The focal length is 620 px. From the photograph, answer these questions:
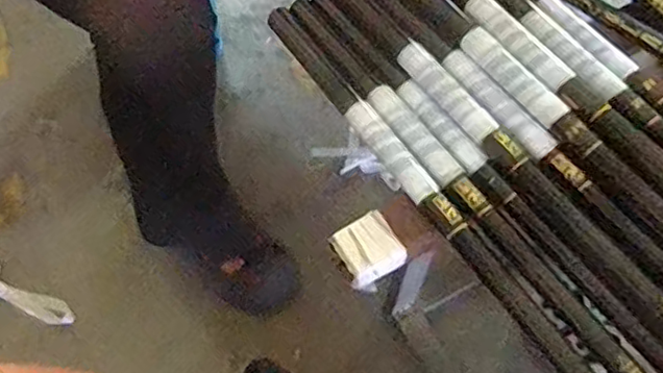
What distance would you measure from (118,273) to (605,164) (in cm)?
70.6

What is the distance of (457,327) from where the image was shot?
0.866m

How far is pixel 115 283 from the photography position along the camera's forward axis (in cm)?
88.7

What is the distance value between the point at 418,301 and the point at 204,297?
29.6 cm

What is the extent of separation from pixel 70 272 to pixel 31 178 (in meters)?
0.194

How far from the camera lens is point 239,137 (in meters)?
1.053

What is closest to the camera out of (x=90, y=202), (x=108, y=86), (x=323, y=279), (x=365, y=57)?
(x=365, y=57)

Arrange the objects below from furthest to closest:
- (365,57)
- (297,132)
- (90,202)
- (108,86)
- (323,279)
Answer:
(297,132) → (90,202) → (323,279) → (108,86) → (365,57)

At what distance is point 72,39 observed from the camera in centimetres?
114.1

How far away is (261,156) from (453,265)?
0.363m

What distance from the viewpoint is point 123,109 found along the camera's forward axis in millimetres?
798

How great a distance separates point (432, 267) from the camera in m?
0.873

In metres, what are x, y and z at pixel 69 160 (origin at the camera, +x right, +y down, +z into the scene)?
(-0.435, -0.042, 1.003)

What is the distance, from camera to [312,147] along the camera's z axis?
41.29 inches

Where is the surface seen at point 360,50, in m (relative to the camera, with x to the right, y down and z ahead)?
(0.022, -0.105, 0.483)

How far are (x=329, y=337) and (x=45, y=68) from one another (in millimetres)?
717

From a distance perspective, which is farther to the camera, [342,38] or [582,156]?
[342,38]

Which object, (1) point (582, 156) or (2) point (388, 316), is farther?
(2) point (388, 316)

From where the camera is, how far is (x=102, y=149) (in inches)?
39.85

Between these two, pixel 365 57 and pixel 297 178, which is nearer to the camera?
pixel 365 57

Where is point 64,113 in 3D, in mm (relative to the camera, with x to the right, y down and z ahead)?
(-469, -129, 1059)

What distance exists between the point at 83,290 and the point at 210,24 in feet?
1.410

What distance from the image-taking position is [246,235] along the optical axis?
86.3 cm
